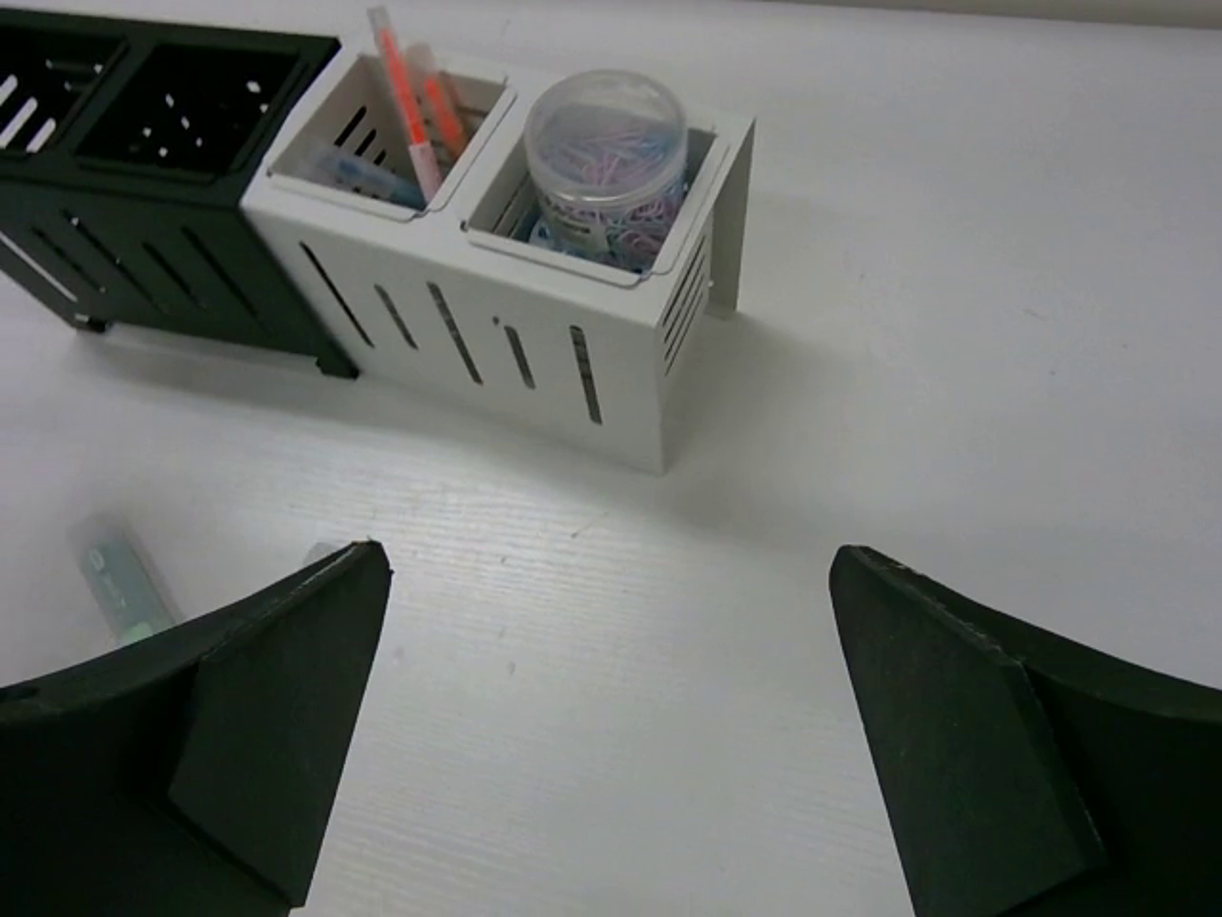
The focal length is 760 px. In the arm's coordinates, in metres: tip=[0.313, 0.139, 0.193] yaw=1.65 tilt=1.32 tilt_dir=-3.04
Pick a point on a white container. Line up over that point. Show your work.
White container: pixel (562, 344)
Where the gripper would land: (646, 707)
Error right in the picture ~ -0.026 m
Error up in the picture ~ 0.120 m
Picture right, in the arm's axes = (cos(yaw), sin(yaw)) = (cos(1.65), sin(1.65)) = (-0.079, 0.997)
Picture up, in the arm's axes = (-sin(yaw), cos(yaw)) = (-0.997, -0.079)
Move = error right * picture right + error up * picture up = -0.026 * (-0.079, 0.997) + 0.120 * (-0.997, -0.079) = (-0.118, -0.035) m
New position = tip + move = (0.313, 0.139) + (-0.118, -0.035) = (0.195, 0.104) m
Length of the move = sqrt((-0.118)**2 + (-0.035)**2) = 0.123 m
Already lined up (within 0.02 m)? 0.123 >= 0.02, so no
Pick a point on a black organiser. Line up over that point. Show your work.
Black organiser: pixel (138, 125)
Where the gripper would land: (646, 707)
Error right in the picture ~ -0.226 m
Error up in the picture ~ 0.242 m
Picture right, in the arm's axes = (cos(yaw), sin(yaw)) = (cos(1.65), sin(1.65)) = (-0.079, 0.997)
Picture up, in the arm's axes = (-sin(yaw), cos(yaw)) = (-0.997, -0.079)
Move = error right * picture right + error up * picture up = -0.226 * (-0.079, 0.997) + 0.242 * (-0.997, -0.079) = (-0.223, -0.244) m
New position = tip + move = (0.313, 0.139) + (-0.223, -0.244) = (0.090, -0.105) m
Length of the move = sqrt((-0.223)**2 + (-0.244)**2) = 0.331 m
Already lined up (within 0.02 m)? 0.331 >= 0.02, so no
